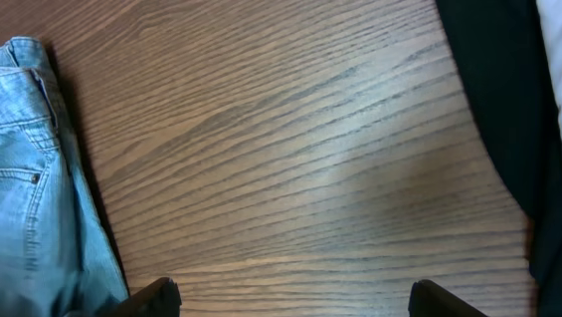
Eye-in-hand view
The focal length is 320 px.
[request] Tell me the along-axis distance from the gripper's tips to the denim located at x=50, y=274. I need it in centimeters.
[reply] 16.1cm
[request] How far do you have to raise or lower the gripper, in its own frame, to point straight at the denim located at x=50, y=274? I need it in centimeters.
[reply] 13.5cm down
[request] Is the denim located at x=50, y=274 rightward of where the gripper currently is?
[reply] no
